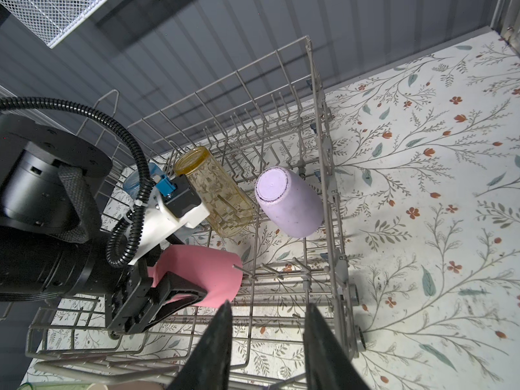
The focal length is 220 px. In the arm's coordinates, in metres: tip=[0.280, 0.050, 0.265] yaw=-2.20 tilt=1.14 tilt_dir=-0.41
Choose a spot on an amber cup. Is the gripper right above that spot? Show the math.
Amber cup: pixel (216, 192)
Spot straight below the gripper: (355, 347)
Gap right in the picture ≈ -0.152 m
Gap up in the picture ≈ 0.186 m
Picture right, in the arm's axes = (cos(yaw), sin(yaw)) = (cos(-2.20), sin(-2.20)) = (-0.589, -0.808)
Picture up, in the arm's axes = (-sin(yaw), cos(yaw)) = (0.808, -0.589)
Move = gap right × picture right + gap up × picture up = -0.152 × (-0.589, -0.808) + 0.186 × (0.808, -0.589) = (0.240, 0.013) m
Target = tip + move = (0.280, 0.050) + (0.240, 0.013) = (0.520, 0.063) m
Length of the move = √(0.240² + 0.013²) = 0.240 m
Lined up (within 0.02 m)? 0.240 ≥ 0.02, so no
